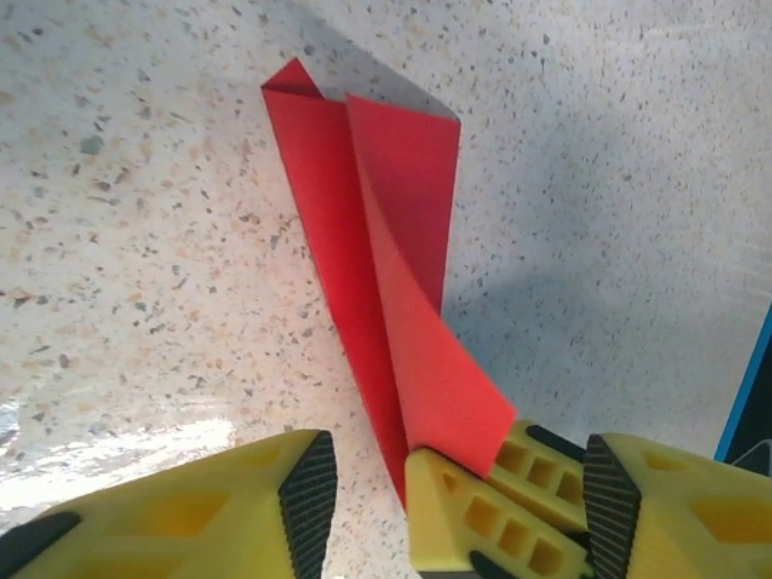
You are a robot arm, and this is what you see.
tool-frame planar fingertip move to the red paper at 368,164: Left: 1.2 inches, up: 0.6 inches
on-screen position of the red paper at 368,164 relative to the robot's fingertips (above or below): Above
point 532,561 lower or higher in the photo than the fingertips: Lower
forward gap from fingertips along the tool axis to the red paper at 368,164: 4.2 inches
